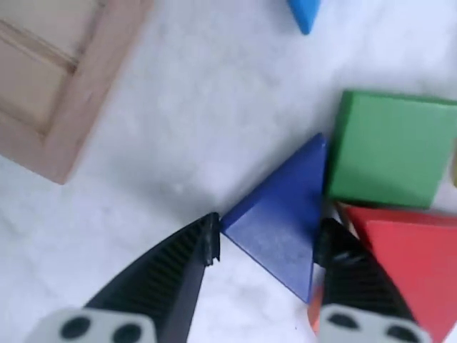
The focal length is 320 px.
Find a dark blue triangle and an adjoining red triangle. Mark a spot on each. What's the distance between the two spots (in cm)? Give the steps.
Dark blue triangle: at (275, 218), depth ≈ 10.6 cm
Adjoining red triangle: at (410, 261), depth ≈ 10.1 cm
Offset across the image ≈ 4.4 cm
Depth offset = 10.6 - 10.1 = 0.5 cm
Straight-line distance = sqrt(offset across the image^2 + depth offset^2) = sqrt(4.4^2 + 0.5^2) = 4.4 cm
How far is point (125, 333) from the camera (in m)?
0.071
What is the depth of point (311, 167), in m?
0.099
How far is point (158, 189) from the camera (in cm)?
11.1
